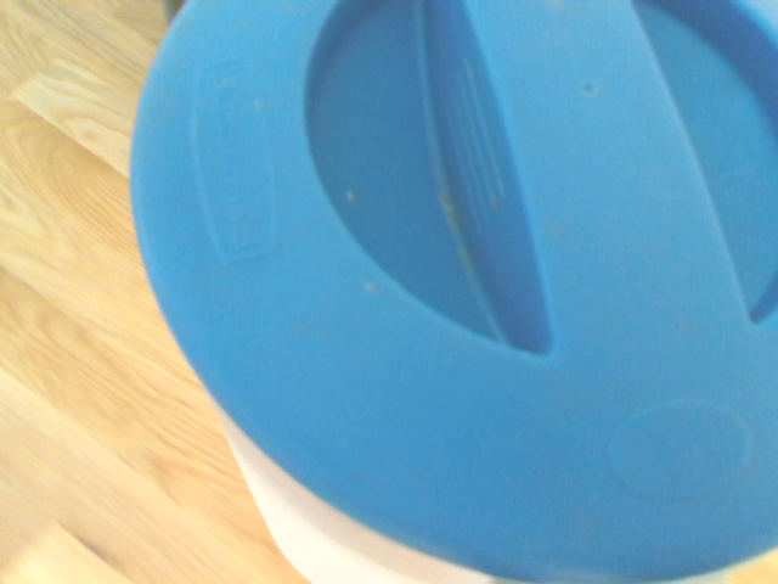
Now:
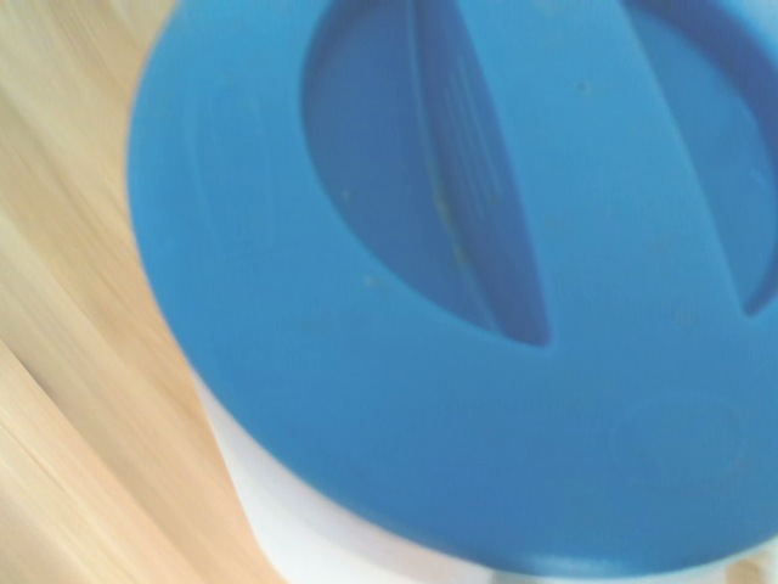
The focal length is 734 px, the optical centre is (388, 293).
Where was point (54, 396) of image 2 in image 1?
[66, 523]
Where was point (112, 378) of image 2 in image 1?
[127, 491]
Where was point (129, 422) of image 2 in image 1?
[154, 537]
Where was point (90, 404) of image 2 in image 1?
[108, 525]
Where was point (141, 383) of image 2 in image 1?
[160, 490]
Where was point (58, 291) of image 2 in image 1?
[53, 407]
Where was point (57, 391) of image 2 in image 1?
[69, 517]
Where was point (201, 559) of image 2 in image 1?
out of view
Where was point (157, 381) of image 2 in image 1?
[177, 484]
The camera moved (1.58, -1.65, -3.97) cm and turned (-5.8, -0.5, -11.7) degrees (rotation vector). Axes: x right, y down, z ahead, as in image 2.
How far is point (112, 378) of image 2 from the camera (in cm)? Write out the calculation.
In image 1: (127, 491)
Lens distortion: small
Corrected for the turn = (127, 491) rotated by (5.8, 0.5, 11.7) degrees = (112, 359)
Shift in y = 359 − 378 = -19 px
Pixels from centre = 359 − 293 = 66 px
Depth = (focal length × move down − pixels from centre × move ahead) / shift = (734 × (-1.65) − 66 × (-3.97)) / (-19) = (-1211.1 − (-262.02)) / (-19) = -949.08 / (-19) = 50.0 cm
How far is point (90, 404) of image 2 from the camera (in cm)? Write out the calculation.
In image 1: (108, 525)
Lens distortion: small
Corrected for the turn = (108, 525) rotated by (5.8, 0.5, 11.7) degrees = (89, 387)
Shift in y = 387 − 404 = -17 px
Pixels from centre = 387 − 293 = 94 px
Depth = (focal length × move down − pixels from centre × move ahead) / shift = (734 × (-1.65) − 94 × (-3.97)) / (-17) = (-1211.1 − (-373.18)) / (-17) = -837.92 / (-17) = 49.3 cm
